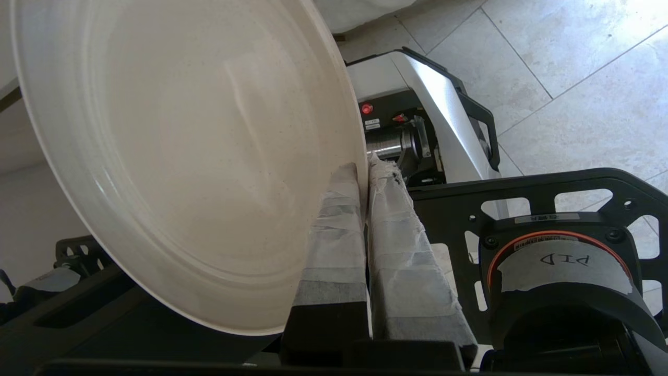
point 376,105 distance from viewpoint - 89.9 cm.
real distance point 358,72 to point 376,105 - 9.7 cm.
point 358,72 z distance from camera - 86.9 cm.
